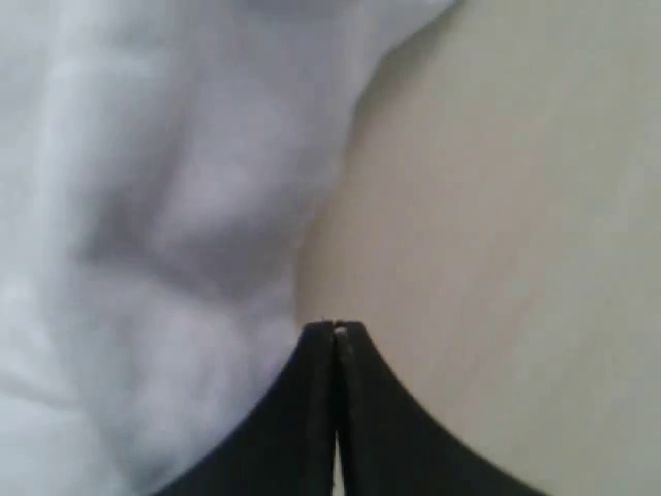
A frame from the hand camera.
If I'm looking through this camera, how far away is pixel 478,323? 14.1 cm
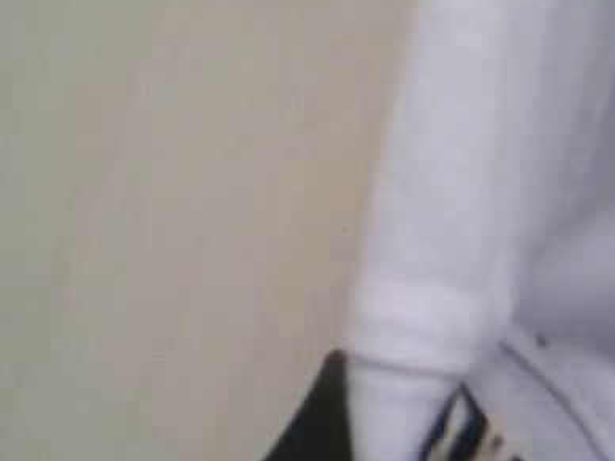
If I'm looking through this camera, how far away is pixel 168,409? 21.7 cm
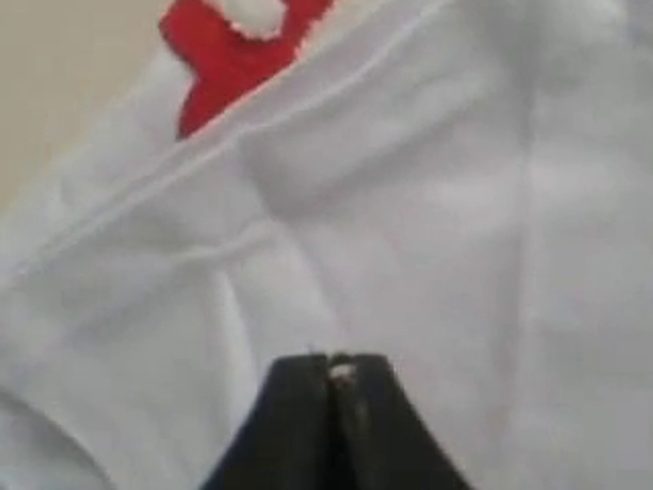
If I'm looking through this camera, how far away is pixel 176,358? 23.0 cm
